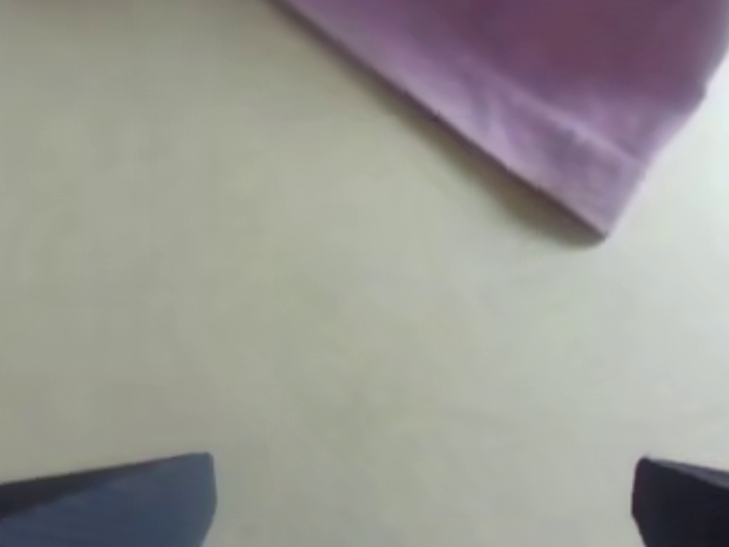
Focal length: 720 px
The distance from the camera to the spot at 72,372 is 177mm.
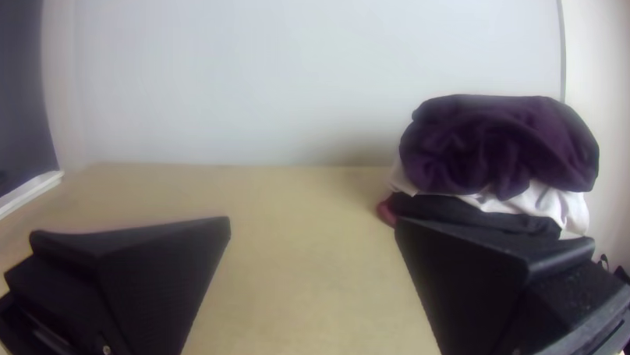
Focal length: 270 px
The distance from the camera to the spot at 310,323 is 224mm.
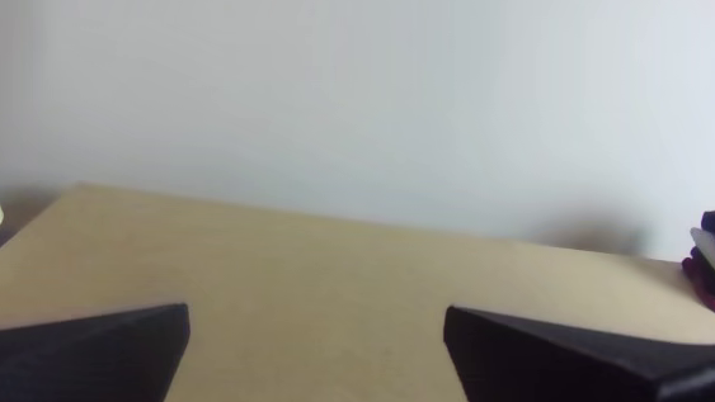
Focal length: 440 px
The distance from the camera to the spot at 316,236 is 509mm.
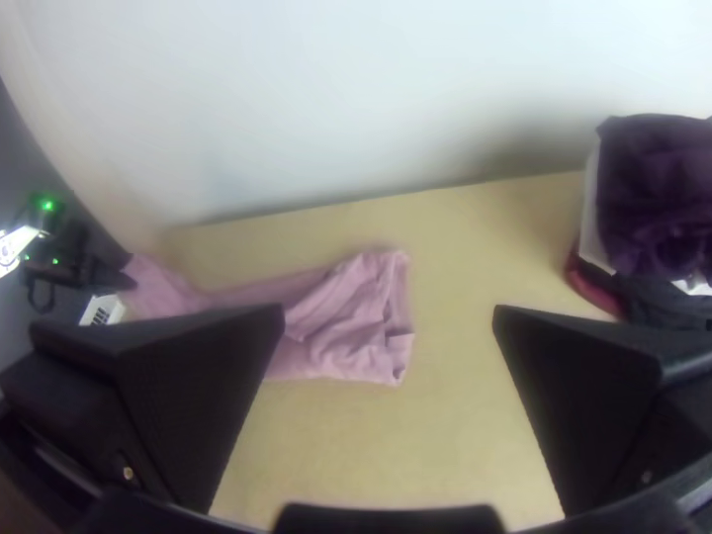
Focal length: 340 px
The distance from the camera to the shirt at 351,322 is 427mm.
